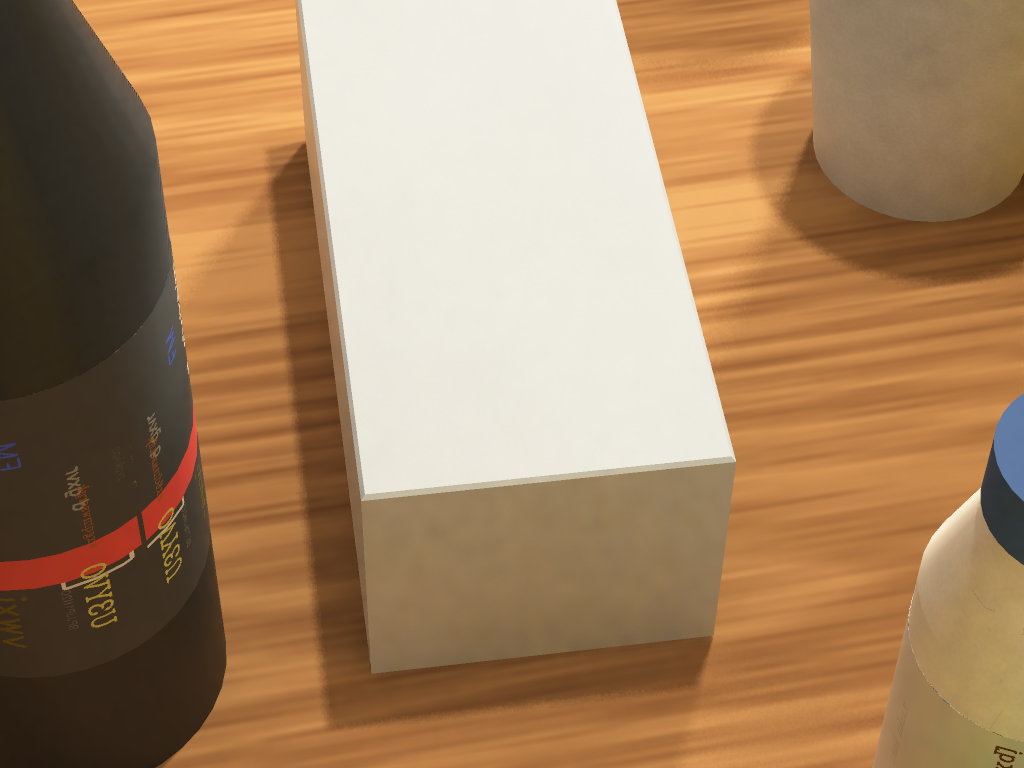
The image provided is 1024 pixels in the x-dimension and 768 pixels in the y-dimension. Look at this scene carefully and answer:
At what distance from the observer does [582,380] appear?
45.0 centimetres

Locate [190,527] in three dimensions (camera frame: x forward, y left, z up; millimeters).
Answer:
(427, 57, -26)

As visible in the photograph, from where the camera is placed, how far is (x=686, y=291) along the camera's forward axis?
18.31 inches

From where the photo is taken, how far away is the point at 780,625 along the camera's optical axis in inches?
19.02

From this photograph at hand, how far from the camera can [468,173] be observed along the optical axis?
0.486 m

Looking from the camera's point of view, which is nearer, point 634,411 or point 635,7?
point 634,411

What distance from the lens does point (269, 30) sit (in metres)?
0.600

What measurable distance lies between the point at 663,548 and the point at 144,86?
20.5 centimetres

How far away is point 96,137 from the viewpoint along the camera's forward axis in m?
0.355

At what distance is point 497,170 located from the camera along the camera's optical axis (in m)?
0.487

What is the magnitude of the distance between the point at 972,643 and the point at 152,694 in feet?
0.509

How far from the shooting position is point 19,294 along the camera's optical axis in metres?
0.354

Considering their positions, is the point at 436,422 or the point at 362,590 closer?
the point at 436,422

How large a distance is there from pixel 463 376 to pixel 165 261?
0.271 feet

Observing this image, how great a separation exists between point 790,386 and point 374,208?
0.106 m

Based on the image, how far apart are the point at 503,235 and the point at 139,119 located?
0.120 m

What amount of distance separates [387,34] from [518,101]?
1.38 inches

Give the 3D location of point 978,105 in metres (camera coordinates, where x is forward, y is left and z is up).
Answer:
(0.524, -0.102, 0.061)

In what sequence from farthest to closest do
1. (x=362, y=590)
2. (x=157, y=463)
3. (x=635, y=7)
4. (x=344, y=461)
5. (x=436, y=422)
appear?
(x=635, y=7) → (x=344, y=461) → (x=362, y=590) → (x=436, y=422) → (x=157, y=463)

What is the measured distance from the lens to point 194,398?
0.521 meters

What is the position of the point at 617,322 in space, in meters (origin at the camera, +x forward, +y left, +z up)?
(0.460, -0.020, 0.012)

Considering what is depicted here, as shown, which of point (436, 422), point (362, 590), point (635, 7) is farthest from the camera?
point (635, 7)
